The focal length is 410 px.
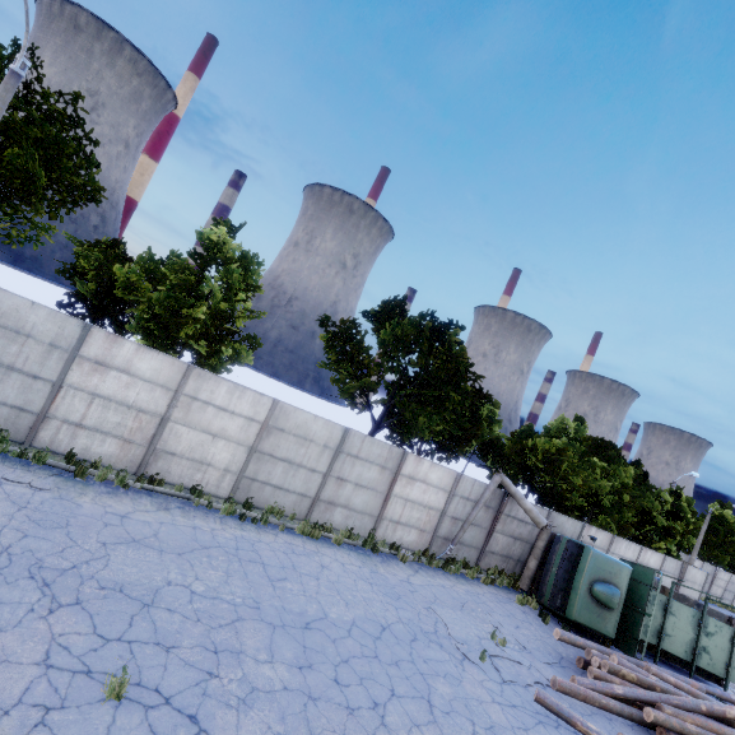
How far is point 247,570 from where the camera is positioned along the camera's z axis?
10.3m

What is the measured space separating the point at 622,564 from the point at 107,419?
62.4ft

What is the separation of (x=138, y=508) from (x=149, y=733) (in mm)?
6318

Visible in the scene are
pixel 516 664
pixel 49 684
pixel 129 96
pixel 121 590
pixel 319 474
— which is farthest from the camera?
pixel 129 96

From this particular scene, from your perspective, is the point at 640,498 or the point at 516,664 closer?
the point at 516,664

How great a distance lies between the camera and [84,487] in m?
10.8

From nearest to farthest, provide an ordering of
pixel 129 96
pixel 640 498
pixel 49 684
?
pixel 49 684 < pixel 640 498 < pixel 129 96

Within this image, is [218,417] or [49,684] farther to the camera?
[218,417]

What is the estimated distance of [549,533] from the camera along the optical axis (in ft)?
59.0

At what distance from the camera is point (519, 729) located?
882 centimetres

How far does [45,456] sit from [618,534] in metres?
26.7

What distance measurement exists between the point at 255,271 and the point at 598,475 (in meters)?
23.2

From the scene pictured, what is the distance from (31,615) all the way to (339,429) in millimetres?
9758

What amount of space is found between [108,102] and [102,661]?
9481cm

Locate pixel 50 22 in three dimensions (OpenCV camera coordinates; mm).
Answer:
(-53265, -58105, 69197)

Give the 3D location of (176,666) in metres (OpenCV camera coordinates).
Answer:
(-3.03, 4.78, 6.65)

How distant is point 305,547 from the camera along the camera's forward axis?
42.7 feet

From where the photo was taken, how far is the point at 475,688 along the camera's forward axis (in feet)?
31.4

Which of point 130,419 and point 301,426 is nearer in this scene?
point 130,419

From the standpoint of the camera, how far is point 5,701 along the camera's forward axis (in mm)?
5130

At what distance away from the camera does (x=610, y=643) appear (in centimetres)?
1554

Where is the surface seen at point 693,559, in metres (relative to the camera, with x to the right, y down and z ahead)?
(32.34, 19.05, 39.81)

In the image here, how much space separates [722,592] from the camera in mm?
44708
